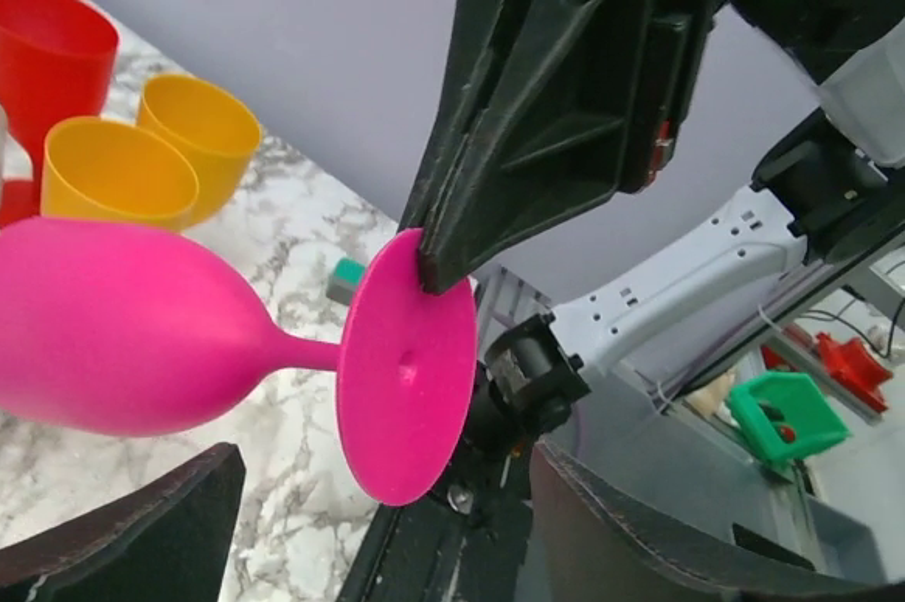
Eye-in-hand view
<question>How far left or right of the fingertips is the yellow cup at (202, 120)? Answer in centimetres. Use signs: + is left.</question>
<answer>15.4</answer>
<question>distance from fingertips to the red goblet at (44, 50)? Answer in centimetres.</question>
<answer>38.8</answer>
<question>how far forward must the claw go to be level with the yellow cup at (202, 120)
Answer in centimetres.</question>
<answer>36.7</answer>
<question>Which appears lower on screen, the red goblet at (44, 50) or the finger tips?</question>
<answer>the finger tips</answer>
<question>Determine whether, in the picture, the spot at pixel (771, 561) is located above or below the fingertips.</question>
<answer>below</answer>
